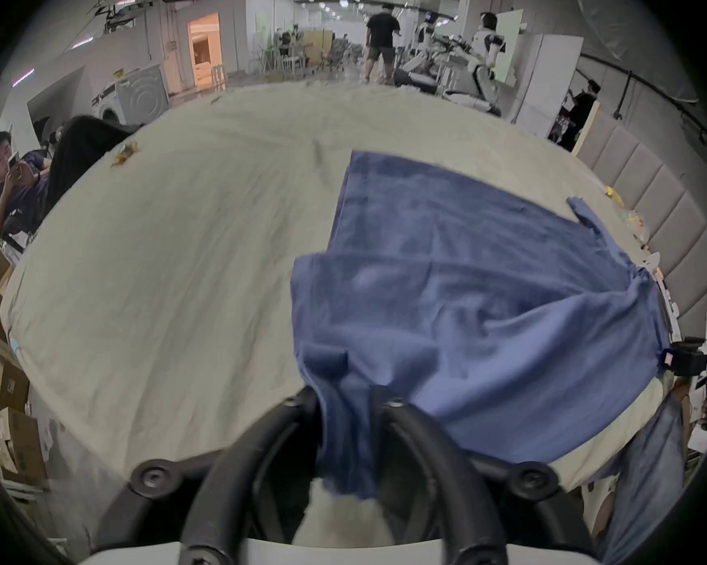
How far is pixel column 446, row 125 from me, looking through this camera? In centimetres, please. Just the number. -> 42.8
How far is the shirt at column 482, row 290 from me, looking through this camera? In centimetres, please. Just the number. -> 15.8
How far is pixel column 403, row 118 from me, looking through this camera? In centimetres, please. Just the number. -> 40.6
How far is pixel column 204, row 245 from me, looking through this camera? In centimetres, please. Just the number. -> 17.6
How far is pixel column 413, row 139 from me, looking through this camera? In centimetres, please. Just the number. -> 33.1
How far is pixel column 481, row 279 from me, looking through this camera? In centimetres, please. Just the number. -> 16.3
